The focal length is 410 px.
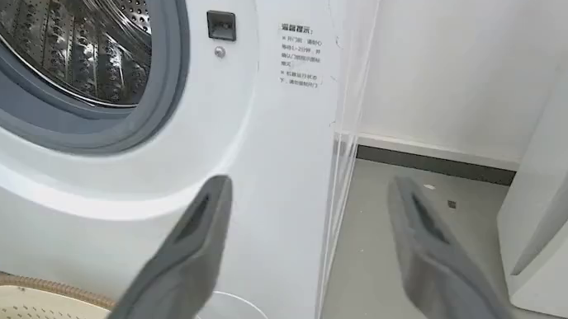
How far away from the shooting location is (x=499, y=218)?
74.7 cm

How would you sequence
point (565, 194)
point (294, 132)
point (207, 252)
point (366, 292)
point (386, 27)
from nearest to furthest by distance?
point (207, 252)
point (294, 132)
point (565, 194)
point (366, 292)
point (386, 27)

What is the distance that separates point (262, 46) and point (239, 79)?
2.05 inches

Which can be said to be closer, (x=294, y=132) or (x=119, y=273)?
(x=294, y=132)

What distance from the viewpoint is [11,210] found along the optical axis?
540mm

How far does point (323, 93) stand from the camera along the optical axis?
1.010ft

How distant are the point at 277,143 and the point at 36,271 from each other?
50.6 cm

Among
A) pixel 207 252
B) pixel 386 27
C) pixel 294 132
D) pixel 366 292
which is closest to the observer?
pixel 207 252

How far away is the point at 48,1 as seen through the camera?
0.579 meters

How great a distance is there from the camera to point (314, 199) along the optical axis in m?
0.375

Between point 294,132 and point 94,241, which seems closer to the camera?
point 294,132

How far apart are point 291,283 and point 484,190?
59.9cm

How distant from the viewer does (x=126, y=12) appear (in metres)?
0.625

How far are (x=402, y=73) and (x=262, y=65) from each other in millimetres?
569

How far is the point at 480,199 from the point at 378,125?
0.888 ft

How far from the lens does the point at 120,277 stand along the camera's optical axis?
22.33 inches

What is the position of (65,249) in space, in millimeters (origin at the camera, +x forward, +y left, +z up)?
(560, 297, -123)

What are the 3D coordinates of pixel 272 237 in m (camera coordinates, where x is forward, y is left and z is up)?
(0.424, 0.011, -0.082)

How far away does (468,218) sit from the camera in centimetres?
80.8

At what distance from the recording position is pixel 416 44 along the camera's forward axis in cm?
76.0

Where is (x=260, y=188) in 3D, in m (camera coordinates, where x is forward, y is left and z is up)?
(0.385, 0.022, -0.027)

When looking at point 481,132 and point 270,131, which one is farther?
point 481,132

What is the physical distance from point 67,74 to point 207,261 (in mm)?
578
